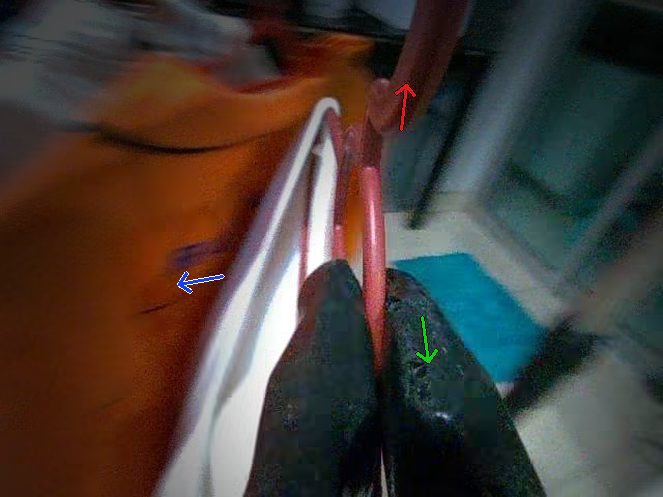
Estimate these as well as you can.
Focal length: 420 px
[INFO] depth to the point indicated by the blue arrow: 7.5 inches
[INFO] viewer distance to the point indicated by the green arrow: 2.5 inches
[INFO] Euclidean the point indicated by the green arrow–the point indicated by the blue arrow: 6.0 inches
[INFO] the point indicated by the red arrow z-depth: 2.7 inches
